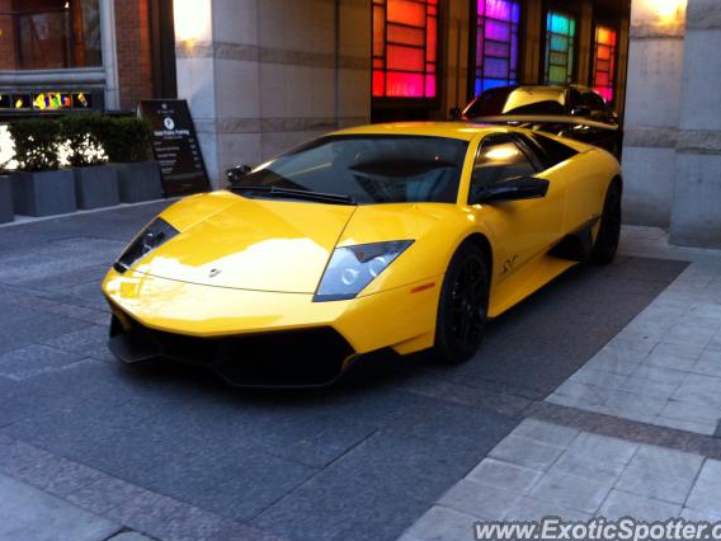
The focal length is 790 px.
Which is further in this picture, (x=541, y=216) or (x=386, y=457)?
(x=541, y=216)

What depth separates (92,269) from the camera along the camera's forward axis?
6.90m

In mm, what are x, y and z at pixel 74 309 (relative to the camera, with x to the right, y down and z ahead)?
(-2052, 277, 5693)

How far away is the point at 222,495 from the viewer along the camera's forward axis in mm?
3120

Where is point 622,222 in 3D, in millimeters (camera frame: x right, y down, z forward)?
(3162, -574, 9447)

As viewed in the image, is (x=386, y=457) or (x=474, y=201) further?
(x=474, y=201)

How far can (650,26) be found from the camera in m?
9.14

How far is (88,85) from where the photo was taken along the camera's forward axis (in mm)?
14664

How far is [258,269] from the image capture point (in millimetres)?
4014

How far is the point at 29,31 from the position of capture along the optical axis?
16.3 m

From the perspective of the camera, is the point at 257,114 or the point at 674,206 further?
the point at 257,114

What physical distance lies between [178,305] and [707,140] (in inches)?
237

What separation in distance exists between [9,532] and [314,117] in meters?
11.5

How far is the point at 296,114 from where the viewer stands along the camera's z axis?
1337cm

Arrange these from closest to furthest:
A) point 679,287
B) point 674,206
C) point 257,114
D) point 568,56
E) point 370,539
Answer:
1. point 370,539
2. point 679,287
3. point 674,206
4. point 257,114
5. point 568,56

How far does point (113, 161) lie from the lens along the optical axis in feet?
34.8

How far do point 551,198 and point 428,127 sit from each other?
1.07 m

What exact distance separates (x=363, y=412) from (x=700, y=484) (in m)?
1.56

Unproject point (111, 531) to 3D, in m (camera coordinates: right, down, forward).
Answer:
(-0.90, 0.94, 2.87)

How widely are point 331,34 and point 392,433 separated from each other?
11.5 m

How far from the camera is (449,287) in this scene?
4.32 metres

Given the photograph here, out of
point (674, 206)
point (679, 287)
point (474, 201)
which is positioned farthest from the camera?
point (674, 206)

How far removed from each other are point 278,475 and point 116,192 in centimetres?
785
